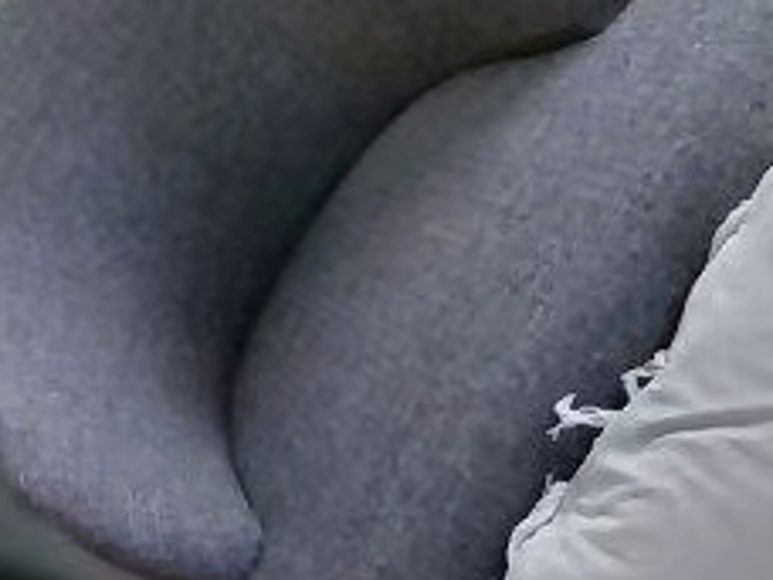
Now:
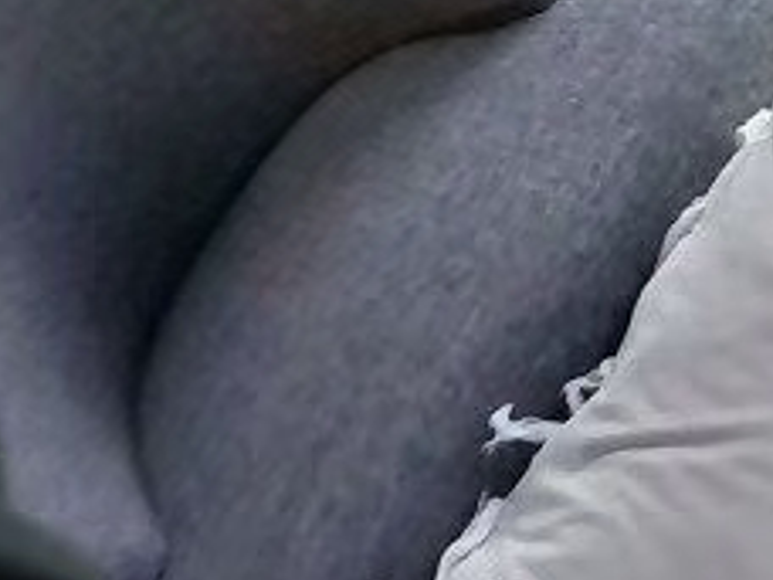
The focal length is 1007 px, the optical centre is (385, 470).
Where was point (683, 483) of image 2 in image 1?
[732, 460]
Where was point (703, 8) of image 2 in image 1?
[745, 26]
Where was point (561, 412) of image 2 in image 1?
[619, 399]
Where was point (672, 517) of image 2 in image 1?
[724, 491]
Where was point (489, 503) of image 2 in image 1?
[554, 485]
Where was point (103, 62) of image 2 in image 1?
[193, 97]
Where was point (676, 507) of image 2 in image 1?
[727, 482]
